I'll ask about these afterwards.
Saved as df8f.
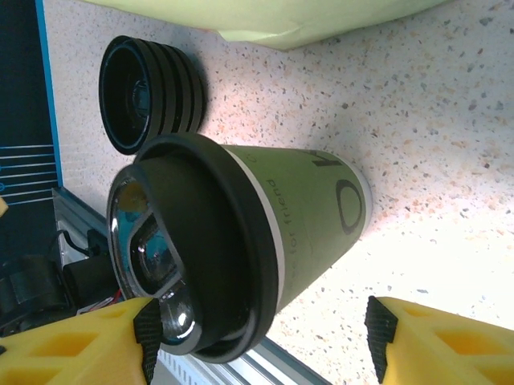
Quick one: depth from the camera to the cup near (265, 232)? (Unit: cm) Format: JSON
{"value_cm": 9.9}
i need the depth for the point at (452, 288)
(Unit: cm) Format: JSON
{"value_cm": 15.7}
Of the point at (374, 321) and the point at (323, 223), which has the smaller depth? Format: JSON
{"value": "point at (374, 321)"}
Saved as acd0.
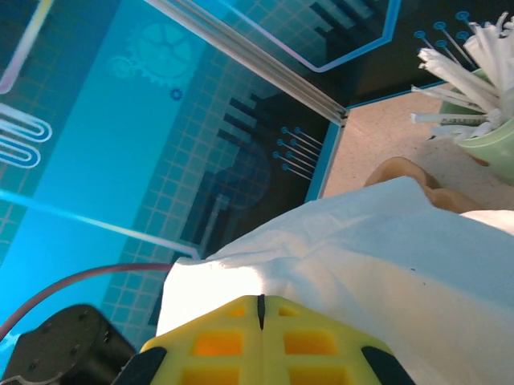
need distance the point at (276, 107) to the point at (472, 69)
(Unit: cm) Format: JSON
{"value_cm": 43.9}
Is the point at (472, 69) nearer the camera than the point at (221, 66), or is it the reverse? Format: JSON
{"value": "point at (472, 69)"}
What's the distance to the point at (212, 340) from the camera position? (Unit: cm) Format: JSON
{"value_cm": 7.2}
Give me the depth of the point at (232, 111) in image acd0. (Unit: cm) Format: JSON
{"value_cm": 78.5}
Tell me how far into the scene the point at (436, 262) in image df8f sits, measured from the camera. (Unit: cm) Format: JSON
{"value_cm": 16.0}
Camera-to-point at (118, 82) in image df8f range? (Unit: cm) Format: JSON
{"value_cm": 26.7}
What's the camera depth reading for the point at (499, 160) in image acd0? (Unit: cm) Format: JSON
{"value_cm": 40.7}
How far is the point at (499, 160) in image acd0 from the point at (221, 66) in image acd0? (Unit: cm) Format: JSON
{"value_cm": 60.5}
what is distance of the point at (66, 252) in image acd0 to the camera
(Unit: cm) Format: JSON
{"value_cm": 62.6}
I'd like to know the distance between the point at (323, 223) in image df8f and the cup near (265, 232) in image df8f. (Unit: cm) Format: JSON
{"value_cm": 3.9}
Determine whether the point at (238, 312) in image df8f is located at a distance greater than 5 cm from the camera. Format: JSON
{"value": true}
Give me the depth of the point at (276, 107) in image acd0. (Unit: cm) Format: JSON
{"value_cm": 84.5}
